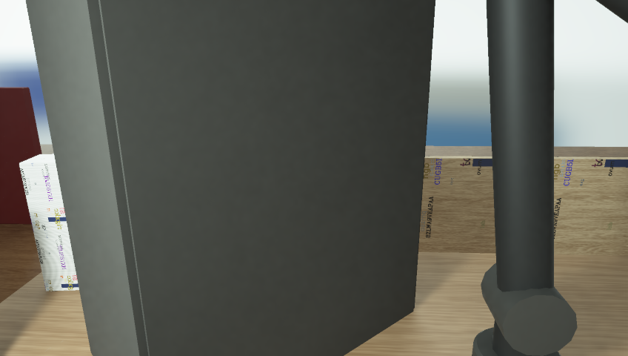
**Question:** how far is the point at column 144, row 317 from the point at column 374, row 294 in real life
Use centimetres. Leave out the unit.
**Answer:** 31.5

**Question:** Distance from camera: which is greater, the point at column 515, row 317 or the point at column 193, row 24?
**Answer:** point at column 515, row 317

**Question:** Pick the nearer of the point at column 429, row 78 and the point at column 524, row 93.
**Answer:** point at column 524, row 93

**Question:** What's the depth of the point at column 374, row 294 in this frame in centimetres? Leave out the unit.
**Answer:** 58.2

**Question:** Find out if the point at column 144, row 317 is farther than 20 cm from the camera
Reply YES or NO.
**Answer:** YES

**Question:** I'd like the distance from the camera to the point at column 155, row 251. Use centimetres. Leave out the unit.
**Answer:** 36.0

**Question:** How much distance lies between the point at column 193, row 24 and the point at column 155, row 251, point to point in centimetres? Leave out the unit.
**Answer:** 18.7

